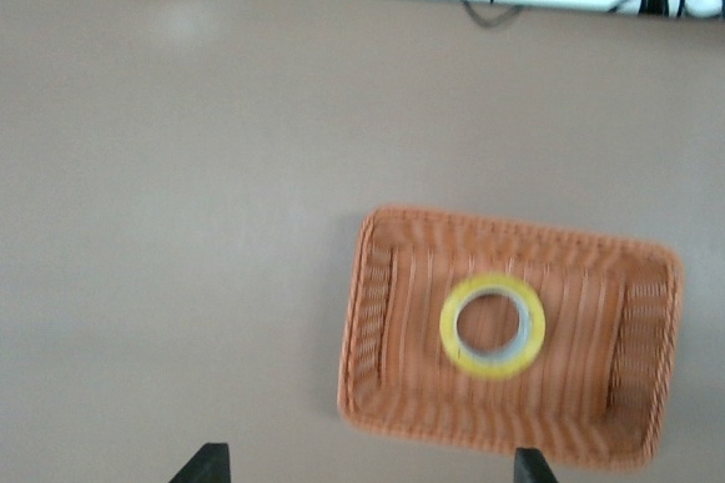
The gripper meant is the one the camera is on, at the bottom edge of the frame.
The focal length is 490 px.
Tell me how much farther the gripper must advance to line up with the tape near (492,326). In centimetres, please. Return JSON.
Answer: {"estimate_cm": 40.8}
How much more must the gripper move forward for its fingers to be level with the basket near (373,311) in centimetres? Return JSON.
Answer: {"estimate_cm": 38.9}
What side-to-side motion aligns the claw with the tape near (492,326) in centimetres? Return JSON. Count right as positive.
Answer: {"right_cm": 11.5}
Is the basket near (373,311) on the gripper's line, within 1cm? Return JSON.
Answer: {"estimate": false}
